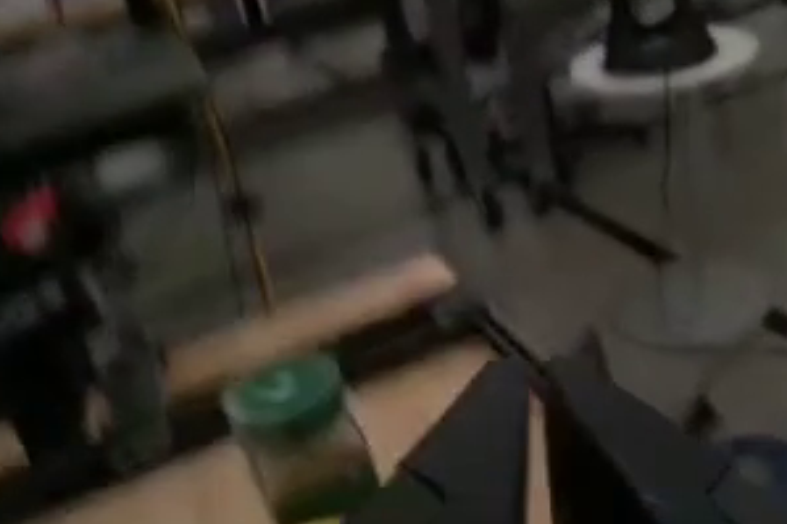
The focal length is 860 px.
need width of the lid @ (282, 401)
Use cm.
4.2 cm or so.
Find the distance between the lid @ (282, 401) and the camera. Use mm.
The camera is 318 mm from the lid @ (282, 401).
